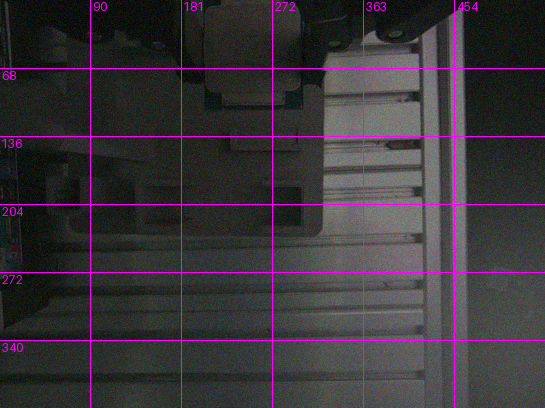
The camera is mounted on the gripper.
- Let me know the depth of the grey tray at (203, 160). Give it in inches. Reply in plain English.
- Roughly 11.1 in.
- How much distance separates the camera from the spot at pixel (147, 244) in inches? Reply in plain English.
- It's roughly 11.6 in from the lens.
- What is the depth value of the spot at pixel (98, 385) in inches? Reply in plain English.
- The depth is 11.8 in.
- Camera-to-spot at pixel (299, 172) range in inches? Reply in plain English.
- About 11.0 in.
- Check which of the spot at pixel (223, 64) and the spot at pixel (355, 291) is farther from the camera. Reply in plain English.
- I'd go with the spot at pixel (355, 291).
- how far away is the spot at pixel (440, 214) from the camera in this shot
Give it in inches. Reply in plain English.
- It's roughly 11.2 in from the lens.
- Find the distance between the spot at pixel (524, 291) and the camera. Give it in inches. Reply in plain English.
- Somewhere near 42.0 in.
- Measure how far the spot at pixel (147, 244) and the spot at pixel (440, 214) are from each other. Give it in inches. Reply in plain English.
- Straight line: 10.0 in.
